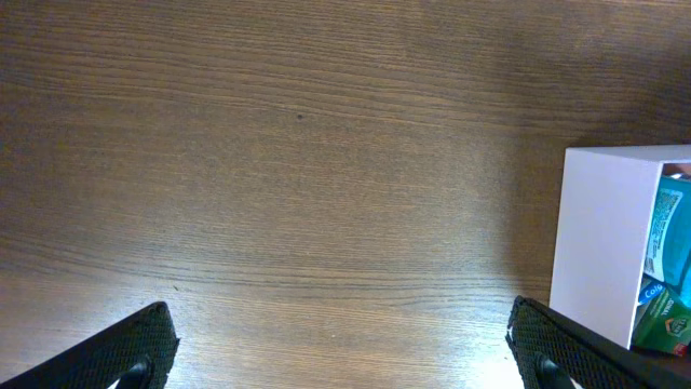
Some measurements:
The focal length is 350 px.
(1) Align with the green soap bar: left or right?
Solution: right
(2) How far must the end effector move forward until its tips are level with the green soap bar, in centimeters?
Solution: 14.8cm
(3) In the picture from the camera on the wrist, what's the up/down difference between the green soap bar and the gripper's direction line, in centimeters?
Solution: 16.3cm down
